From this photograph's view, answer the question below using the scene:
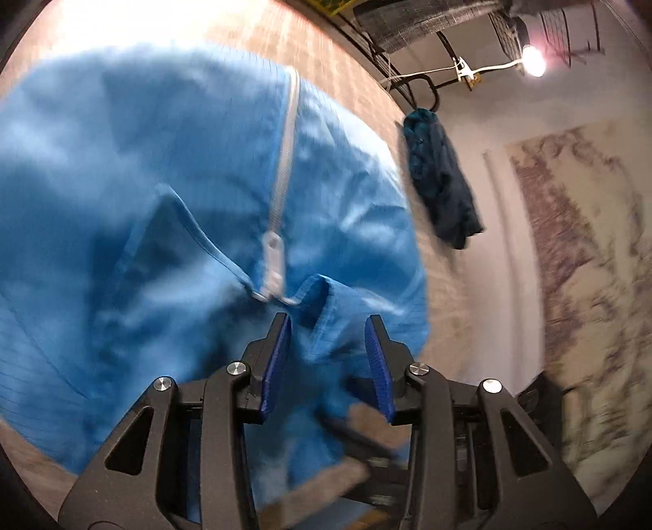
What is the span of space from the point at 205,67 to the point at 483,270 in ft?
4.184

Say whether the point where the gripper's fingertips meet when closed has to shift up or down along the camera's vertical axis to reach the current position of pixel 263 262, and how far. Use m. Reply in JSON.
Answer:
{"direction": "up", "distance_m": 0.033}

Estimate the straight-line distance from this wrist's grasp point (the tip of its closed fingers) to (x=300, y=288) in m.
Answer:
0.023

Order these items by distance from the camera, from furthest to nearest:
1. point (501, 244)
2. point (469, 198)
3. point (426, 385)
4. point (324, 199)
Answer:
point (501, 244), point (469, 198), point (324, 199), point (426, 385)

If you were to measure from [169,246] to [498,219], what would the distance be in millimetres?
1313

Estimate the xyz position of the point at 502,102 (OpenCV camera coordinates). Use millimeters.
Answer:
(1045, -924, 984)

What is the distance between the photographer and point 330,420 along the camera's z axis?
5.38 inches

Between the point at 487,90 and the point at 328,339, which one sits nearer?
the point at 328,339

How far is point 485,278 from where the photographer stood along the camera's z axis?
1.035 m

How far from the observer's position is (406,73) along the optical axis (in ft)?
3.824

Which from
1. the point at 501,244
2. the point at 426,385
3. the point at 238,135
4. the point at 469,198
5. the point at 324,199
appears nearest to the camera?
the point at 426,385

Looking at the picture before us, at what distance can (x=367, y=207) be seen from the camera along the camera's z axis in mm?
166

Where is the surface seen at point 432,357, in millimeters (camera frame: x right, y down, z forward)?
(169, 157, 352)

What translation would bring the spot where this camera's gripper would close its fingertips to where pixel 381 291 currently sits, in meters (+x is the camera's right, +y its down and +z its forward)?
(0.038, -0.013, 0.037)

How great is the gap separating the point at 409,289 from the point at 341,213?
7.9 centimetres

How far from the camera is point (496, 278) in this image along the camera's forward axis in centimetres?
99.3

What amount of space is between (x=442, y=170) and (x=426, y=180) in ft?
0.113

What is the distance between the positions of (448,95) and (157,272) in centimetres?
180.9

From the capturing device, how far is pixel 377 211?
0.171m

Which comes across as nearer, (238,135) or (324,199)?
(238,135)

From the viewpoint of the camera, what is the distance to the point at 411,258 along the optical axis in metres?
0.184

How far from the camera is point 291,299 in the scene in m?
0.126

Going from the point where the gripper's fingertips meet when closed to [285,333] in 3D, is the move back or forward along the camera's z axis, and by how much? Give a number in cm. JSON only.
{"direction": "back", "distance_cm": 3.1}

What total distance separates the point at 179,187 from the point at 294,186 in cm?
6.2

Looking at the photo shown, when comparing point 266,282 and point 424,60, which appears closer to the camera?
point 266,282

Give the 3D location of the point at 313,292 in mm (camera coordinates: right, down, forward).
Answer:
(-6, 17, 125)

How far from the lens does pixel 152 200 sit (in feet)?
0.256
